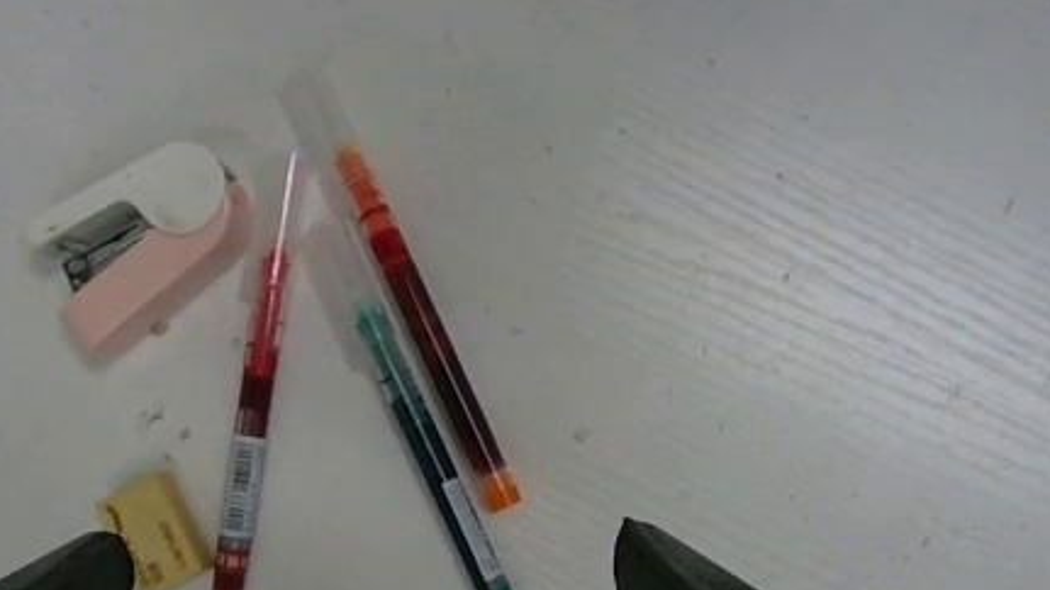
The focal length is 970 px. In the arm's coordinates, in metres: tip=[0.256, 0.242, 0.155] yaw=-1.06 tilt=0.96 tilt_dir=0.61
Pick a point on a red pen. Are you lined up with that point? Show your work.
Red pen: at (249, 437)
Where the gripper would land, going straight down: (453, 529)
Offset right in the picture ≈ -0.058 m
Offset up in the picture ≈ 0.027 m
Picture right, in the arm's axes = (cos(yaw), sin(yaw)) = (cos(-1.06), sin(-1.06)) = (0.489, -0.872)
Picture up, in the arm's axes = (-sin(yaw), cos(yaw)) = (0.872, 0.489)
Move = offset right × picture right + offset up × picture up = -0.058 × (0.489, -0.872) + 0.027 × (0.872, 0.489) = (-0.005, 0.064) m
Target = tip + move = (0.256, 0.242) + (-0.005, 0.064) = (0.251, 0.306) m
Length of the move = √((-0.005)² + 0.064²) = 0.064 m
Lined up (within 0.02 m)? 0.064 ≥ 0.02, so no
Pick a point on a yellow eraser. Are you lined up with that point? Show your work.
Yellow eraser: at (147, 515)
Where the gripper would land, going straight down: (453, 529)
Offset right in the picture ≈ -0.089 m
Offset up in the picture ≈ 0.005 m
Picture right, in the arm's axes = (cos(yaw), sin(yaw)) = (cos(-1.06), sin(-1.06)) = (0.489, -0.872)
Picture up, in the arm's axes = (-sin(yaw), cos(yaw)) = (0.872, 0.489)
Move = offset right × picture right + offset up × picture up = -0.089 × (0.489, -0.872) + 0.005 × (0.872, 0.489) = (-0.039, 0.080) m
Target = tip + move = (0.256, 0.242) + (-0.039, 0.080) = (0.217, 0.322) m
Length of the move = √((-0.039)² + 0.080²) = 0.089 m
Lined up (within 0.02 m)? 0.089 ≥ 0.02, so no
